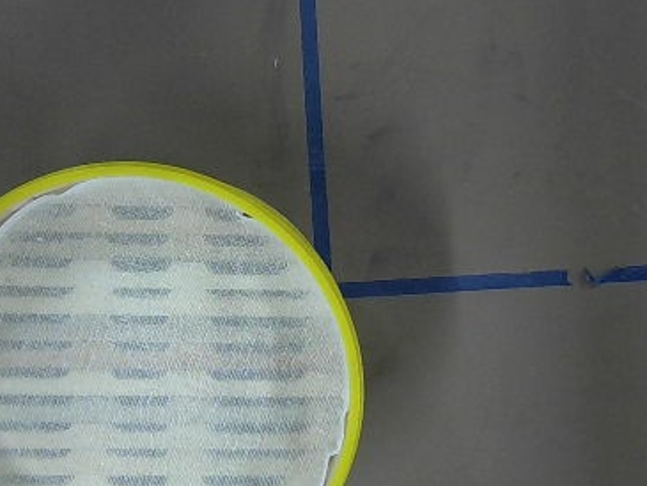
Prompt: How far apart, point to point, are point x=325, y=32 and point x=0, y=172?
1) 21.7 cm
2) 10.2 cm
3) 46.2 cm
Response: 1

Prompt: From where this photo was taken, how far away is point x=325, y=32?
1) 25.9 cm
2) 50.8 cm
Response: 2

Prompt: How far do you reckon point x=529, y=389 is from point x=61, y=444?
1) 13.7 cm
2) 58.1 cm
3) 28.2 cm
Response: 3

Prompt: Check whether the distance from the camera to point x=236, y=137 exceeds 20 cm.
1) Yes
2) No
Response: 1

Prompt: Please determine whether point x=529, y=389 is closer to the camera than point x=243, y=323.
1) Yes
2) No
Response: 2

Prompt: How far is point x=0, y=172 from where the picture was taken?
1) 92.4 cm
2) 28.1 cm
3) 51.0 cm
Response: 3

